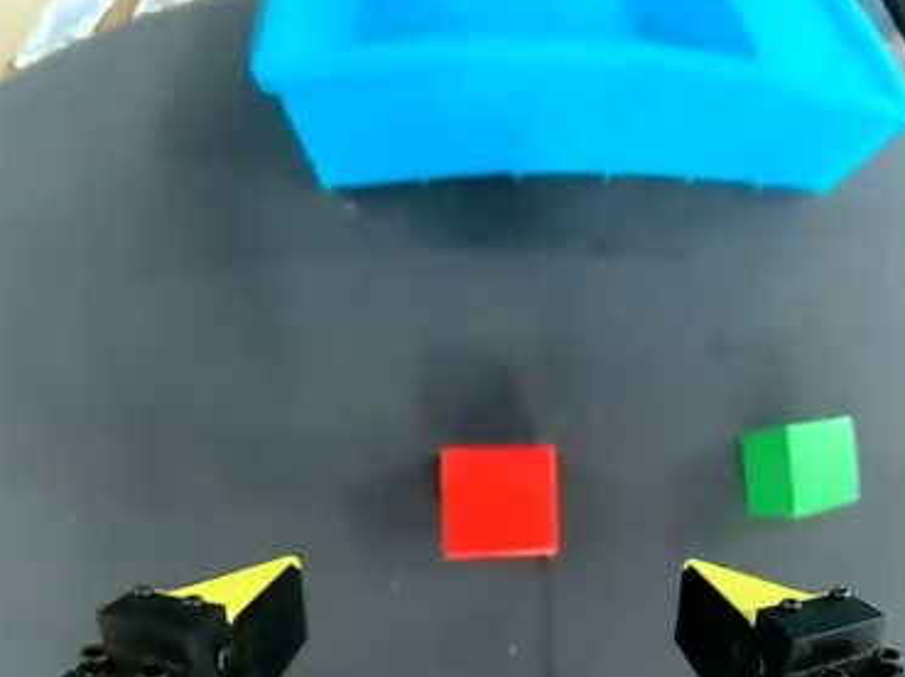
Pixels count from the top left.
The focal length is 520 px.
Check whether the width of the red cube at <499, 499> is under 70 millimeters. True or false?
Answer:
True.
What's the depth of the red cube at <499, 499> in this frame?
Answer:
Approximately 13.4 centimeters.
